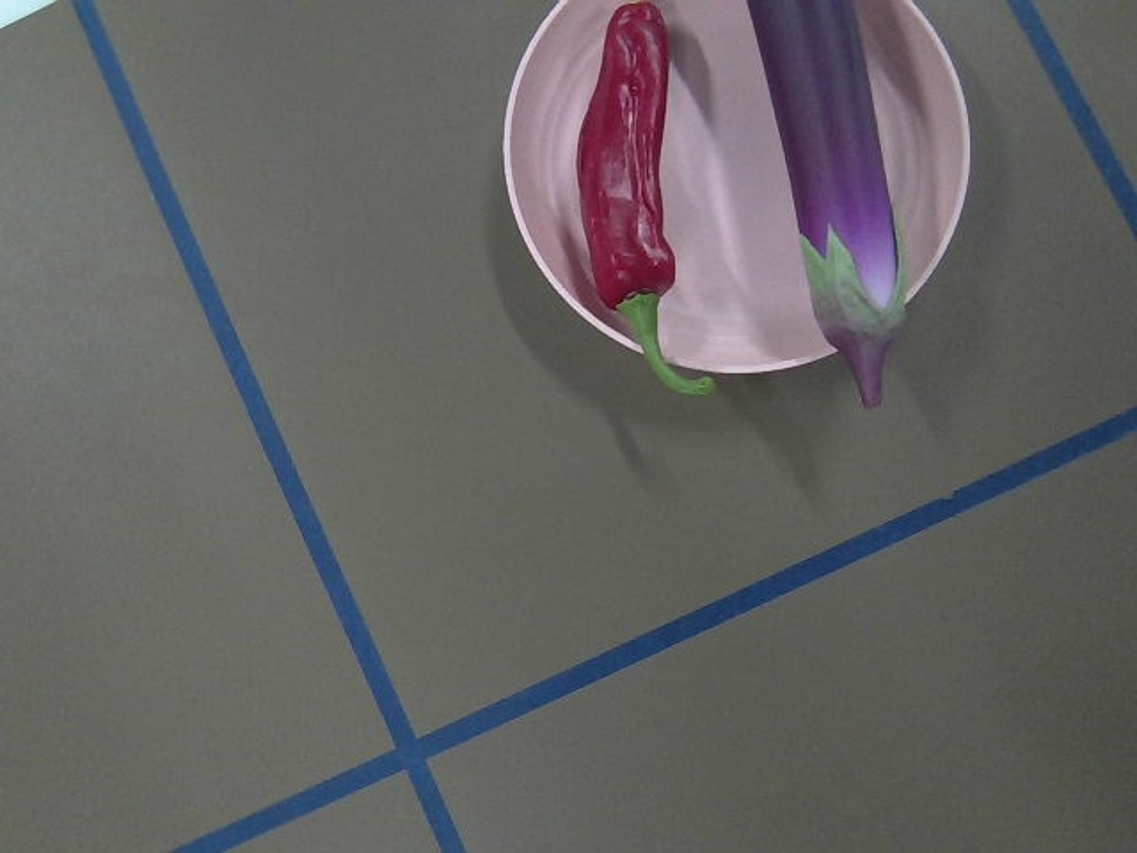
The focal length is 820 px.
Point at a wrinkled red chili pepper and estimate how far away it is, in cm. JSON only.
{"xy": [622, 132], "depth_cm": 35.1}
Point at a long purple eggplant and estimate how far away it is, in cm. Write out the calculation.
Location: (811, 45)
Endpoints: (796, 206), (886, 188)
Size in pixels = sqrt((886 - 796)^2 + (206 - 188)^2) = 92 px
Physical size: about 3.5 cm
Depth = focal length * physical size / size in pixels = 820 * 3.5 / 92 = 31.2 cm
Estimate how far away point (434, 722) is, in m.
0.375
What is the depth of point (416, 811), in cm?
37.3
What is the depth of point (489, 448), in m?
0.382
